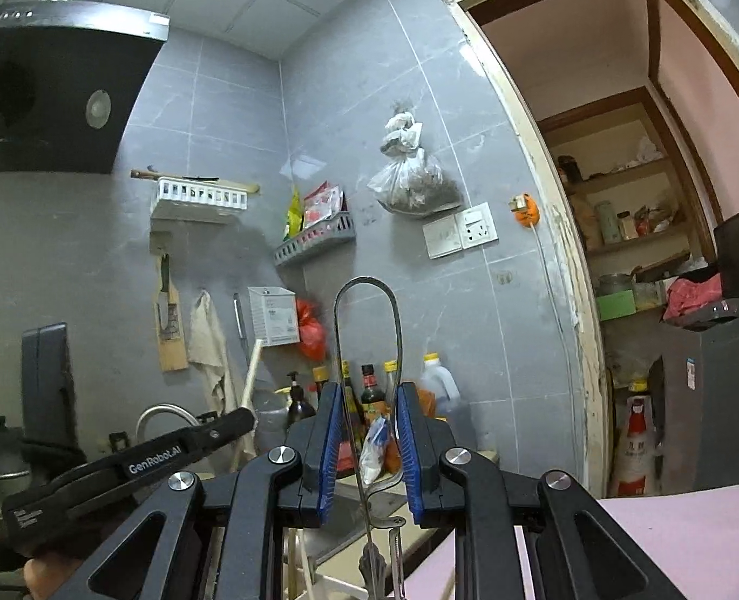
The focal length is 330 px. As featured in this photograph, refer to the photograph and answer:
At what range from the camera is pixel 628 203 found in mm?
1409

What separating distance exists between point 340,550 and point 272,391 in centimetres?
54.1

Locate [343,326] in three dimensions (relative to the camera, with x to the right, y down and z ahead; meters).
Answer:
(-0.076, 0.077, 0.957)

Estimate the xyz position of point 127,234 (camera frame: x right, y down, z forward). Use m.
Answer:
(-0.594, -0.164, 0.647)

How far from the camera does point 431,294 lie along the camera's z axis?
0.771 m

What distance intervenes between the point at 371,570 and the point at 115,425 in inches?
26.52

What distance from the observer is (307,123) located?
1.051 metres

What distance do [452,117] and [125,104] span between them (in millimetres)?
727

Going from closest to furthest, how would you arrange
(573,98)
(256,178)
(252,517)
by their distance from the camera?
(252,517) < (256,178) < (573,98)

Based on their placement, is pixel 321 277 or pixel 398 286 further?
pixel 321 277

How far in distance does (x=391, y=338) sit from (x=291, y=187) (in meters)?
0.644

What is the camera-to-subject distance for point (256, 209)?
97.1 centimetres

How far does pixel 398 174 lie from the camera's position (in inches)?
28.21

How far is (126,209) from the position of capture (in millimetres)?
652

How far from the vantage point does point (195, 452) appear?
139 mm

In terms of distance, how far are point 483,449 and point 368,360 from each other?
1.265 feet

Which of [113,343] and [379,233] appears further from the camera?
[379,233]

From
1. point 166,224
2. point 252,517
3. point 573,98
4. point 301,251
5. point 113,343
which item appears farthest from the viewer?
point 573,98

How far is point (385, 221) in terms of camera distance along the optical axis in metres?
0.850

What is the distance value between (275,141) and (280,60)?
516 mm

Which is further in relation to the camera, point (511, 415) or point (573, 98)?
point (573, 98)

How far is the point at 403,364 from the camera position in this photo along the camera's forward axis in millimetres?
825

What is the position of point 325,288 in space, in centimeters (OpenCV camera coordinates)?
(-13.2, -3.4, 100.3)
